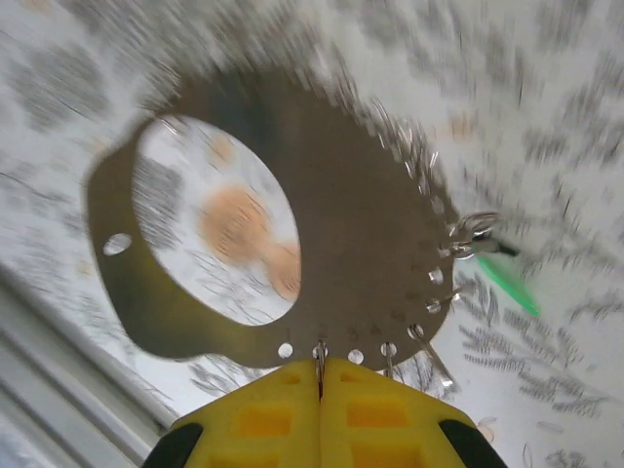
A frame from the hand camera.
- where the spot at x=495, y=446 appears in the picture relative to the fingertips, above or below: below
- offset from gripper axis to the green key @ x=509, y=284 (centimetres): right by 8.9, down by 2.3
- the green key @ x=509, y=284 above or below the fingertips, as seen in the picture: above
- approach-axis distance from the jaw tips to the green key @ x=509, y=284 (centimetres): 7.8
